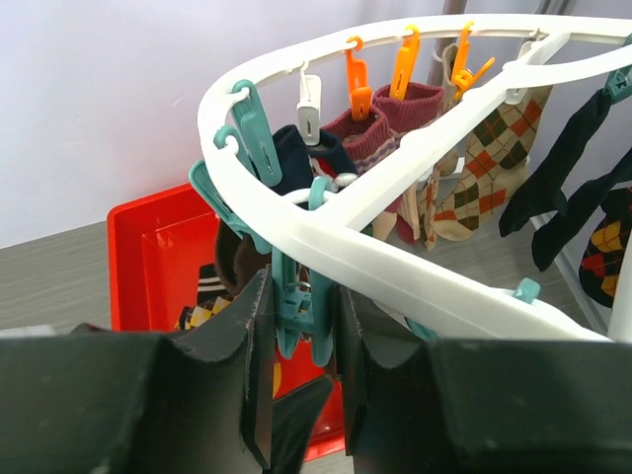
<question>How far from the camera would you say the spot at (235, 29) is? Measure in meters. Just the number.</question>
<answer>0.459</answer>
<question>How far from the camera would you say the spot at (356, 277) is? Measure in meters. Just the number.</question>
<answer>0.110</answer>
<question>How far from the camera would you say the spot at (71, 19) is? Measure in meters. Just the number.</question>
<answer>0.411</answer>
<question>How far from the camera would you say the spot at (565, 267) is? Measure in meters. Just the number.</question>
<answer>0.572</answer>
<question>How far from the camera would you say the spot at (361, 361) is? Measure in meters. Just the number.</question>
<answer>0.040</answer>
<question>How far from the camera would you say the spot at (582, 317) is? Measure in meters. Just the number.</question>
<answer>0.543</answer>
